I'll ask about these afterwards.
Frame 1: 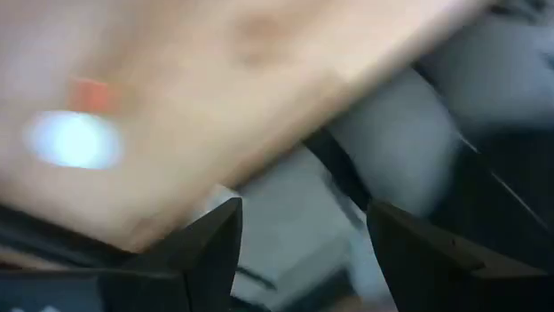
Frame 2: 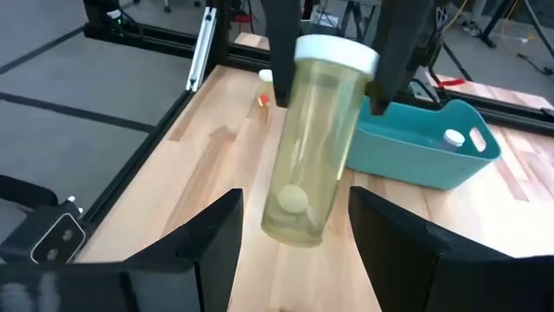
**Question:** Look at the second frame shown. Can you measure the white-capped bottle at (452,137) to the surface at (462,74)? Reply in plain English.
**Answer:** Around 3.014 metres, point to point.

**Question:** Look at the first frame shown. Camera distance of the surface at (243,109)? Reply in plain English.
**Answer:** Close to 0.211 metres.

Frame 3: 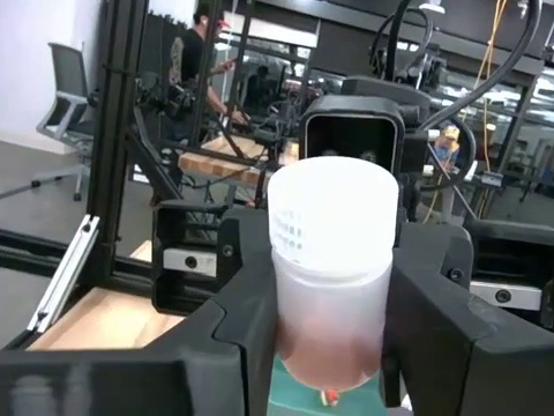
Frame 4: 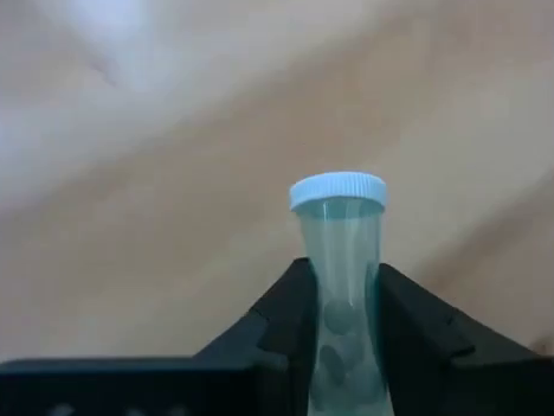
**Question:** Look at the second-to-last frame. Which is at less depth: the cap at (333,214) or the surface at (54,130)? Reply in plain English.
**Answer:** Closer: the cap at (333,214)

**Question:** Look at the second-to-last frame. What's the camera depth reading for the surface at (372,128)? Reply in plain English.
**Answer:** Looks like 0.169 metres.

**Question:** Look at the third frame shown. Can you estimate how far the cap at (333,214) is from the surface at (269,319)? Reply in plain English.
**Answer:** Looks like 0.028 metres.

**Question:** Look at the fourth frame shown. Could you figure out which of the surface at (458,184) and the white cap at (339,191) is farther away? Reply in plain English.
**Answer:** The surface at (458,184) is deeper.

